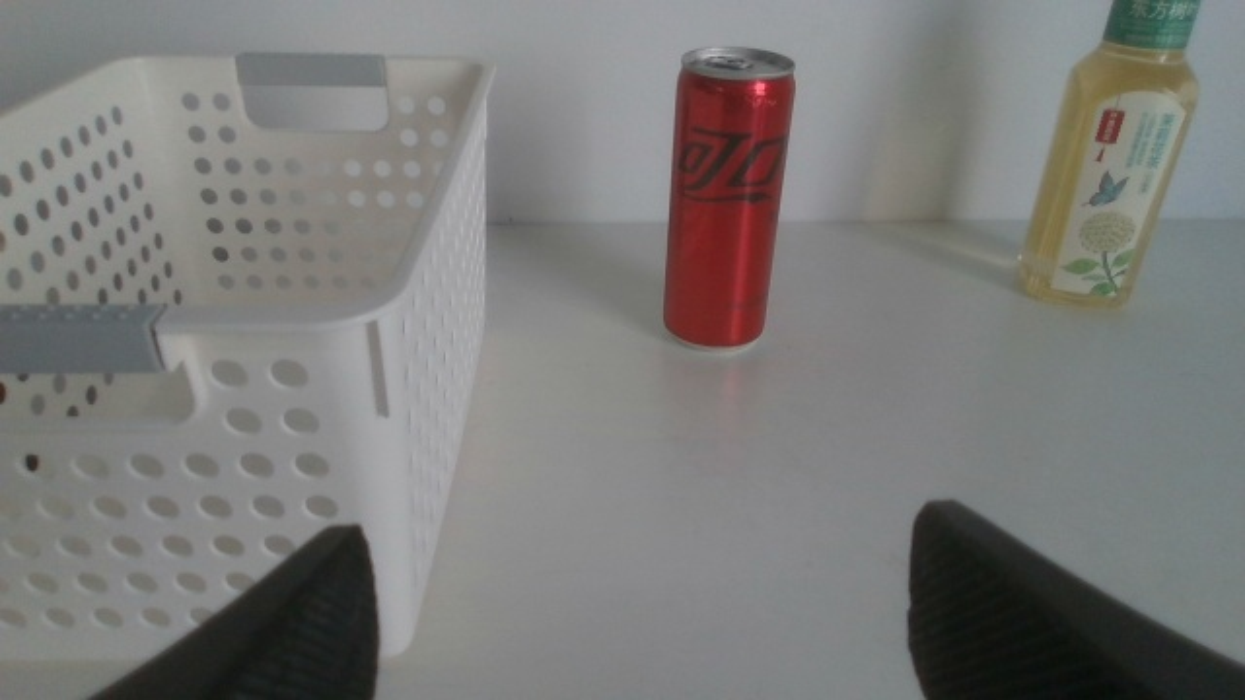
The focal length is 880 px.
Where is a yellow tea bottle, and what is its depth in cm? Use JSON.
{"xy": [1119, 164], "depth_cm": 48.0}
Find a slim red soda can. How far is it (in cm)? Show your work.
Location: (730, 201)
Opposite edges: (707, 347), (740, 47)
Apparent size = √((740 − 707)² + (347 − 47)²) = 302 px
Physical size ≈ 15.1 cm
Depth = focal length × physical size ÷ apparent size = 880 × 15.1 ÷ 302 = 44.0 cm
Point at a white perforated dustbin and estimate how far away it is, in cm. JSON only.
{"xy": [216, 350], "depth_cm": 21.8}
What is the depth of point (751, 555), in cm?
34.3
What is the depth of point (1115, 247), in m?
0.503
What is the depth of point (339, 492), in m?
0.250
